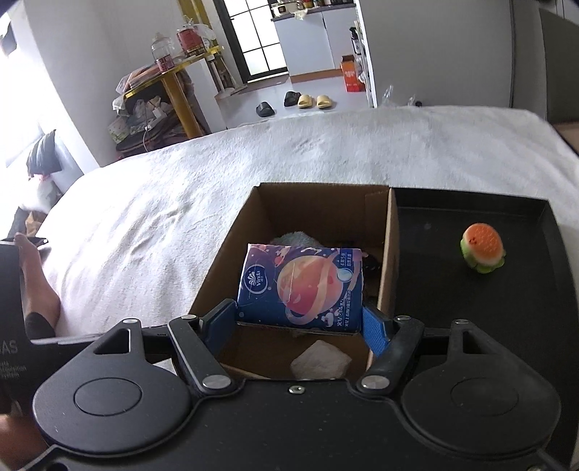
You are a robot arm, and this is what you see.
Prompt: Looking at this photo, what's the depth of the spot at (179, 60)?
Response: approximately 81.1 cm

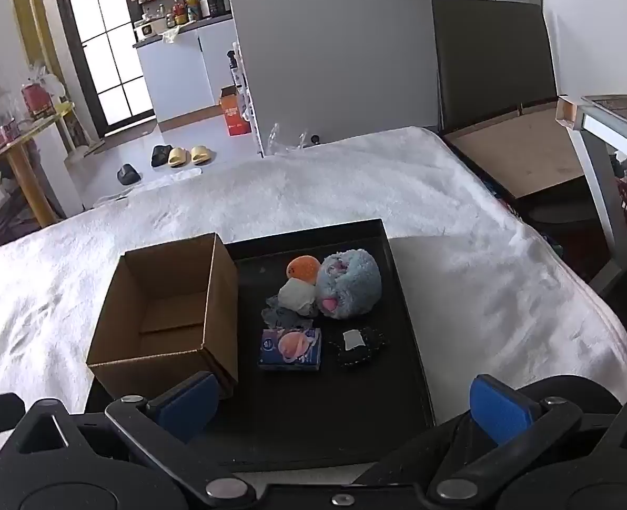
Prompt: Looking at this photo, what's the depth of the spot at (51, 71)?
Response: approximately 241.1 cm

